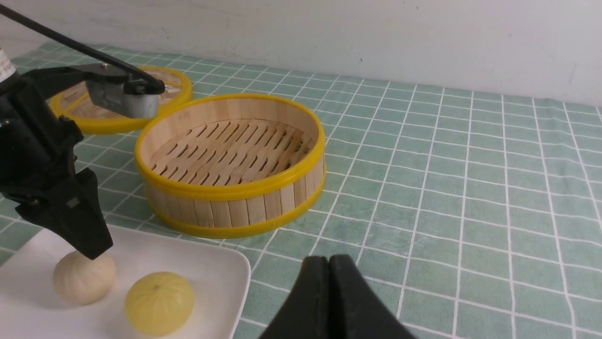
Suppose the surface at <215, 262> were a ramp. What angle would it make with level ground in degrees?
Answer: 46 degrees
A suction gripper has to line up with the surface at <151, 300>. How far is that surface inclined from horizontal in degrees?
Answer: 19 degrees
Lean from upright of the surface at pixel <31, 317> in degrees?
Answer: 89 degrees
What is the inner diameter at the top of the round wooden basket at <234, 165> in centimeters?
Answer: 22.7 centimetres
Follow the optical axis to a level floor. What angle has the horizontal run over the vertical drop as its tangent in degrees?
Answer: 56 degrees
